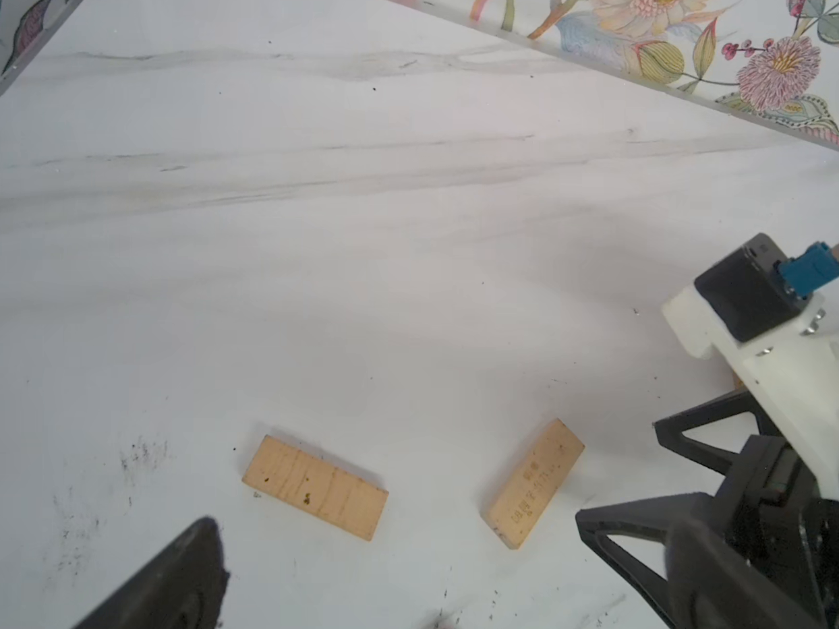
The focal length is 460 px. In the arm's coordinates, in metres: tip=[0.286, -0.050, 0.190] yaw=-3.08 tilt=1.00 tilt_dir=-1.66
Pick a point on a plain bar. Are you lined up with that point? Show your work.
Plain bar: pixel (315, 497)
Where the gripper would land if lowered vertically: (362, 556)
Gap right in the picture ≈ -0.029 m
Gap up in the picture ≈ 0.026 m
Picture right, in the arm's axes = (cos(yaw), sin(yaw)) = (cos(-3.08), sin(-3.08)) = (-0.998, -0.062)
Picture up, in the arm's axes = (-sin(yaw), cos(yaw)) = (0.062, -0.998)
Move = gap right × picture right + gap up × picture up = -0.029 × (-0.998, -0.062) + 0.026 × (0.062, -0.998) = (0.031, -0.024) m
New position = tip + move = (0.286, -0.050) + (0.031, -0.024) = (0.317, -0.074) m
Length of the move = √(0.031² + (-0.024)²) = 0.039 m
Lined up (within 0.02 m)? 0.039 ≥ 0.02, so no
